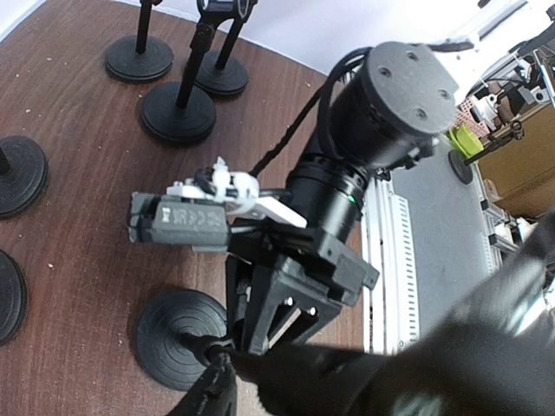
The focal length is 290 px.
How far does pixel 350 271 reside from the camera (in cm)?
15.7

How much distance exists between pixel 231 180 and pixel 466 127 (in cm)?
94.2

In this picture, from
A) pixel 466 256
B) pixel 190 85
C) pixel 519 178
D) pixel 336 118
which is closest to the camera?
pixel 336 118

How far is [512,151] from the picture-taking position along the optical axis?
204.4cm

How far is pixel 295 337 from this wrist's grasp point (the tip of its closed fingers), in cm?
9.3

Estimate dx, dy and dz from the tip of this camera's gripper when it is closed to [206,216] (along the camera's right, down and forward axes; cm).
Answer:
(-3.9, -5.3, 4.4)

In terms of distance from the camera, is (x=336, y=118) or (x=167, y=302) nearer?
(x=336, y=118)

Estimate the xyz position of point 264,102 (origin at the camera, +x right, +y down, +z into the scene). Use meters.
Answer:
(-0.036, -0.197, 0.477)

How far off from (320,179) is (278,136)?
0.299 metres

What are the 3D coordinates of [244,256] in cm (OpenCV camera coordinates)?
(-2.5, 2.4, 17.8)

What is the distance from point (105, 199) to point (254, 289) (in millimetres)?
245

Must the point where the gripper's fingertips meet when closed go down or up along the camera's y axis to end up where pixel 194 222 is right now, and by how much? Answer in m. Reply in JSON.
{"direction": "up", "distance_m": 0.050}

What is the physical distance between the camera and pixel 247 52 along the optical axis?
515 millimetres

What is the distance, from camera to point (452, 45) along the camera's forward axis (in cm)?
18.5

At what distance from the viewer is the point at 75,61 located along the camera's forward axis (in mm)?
336

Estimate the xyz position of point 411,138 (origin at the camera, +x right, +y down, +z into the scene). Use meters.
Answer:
(0.058, -0.036, 0.123)

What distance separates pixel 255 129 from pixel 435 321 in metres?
0.466

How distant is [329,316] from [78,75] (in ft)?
1.530

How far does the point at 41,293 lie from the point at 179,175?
223 millimetres

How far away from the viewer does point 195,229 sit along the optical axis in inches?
5.29

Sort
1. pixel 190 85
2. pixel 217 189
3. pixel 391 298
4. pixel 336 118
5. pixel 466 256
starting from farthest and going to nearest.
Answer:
1. pixel 466 256
2. pixel 391 298
3. pixel 190 85
4. pixel 336 118
5. pixel 217 189

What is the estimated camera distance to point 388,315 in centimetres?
42.5

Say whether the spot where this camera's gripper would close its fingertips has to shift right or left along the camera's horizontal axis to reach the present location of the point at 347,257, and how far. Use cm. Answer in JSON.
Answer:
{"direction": "right", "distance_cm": 3.2}

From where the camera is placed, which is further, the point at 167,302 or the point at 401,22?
the point at 401,22

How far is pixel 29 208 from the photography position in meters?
0.249

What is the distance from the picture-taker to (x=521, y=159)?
1986 mm

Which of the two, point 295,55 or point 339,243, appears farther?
point 295,55
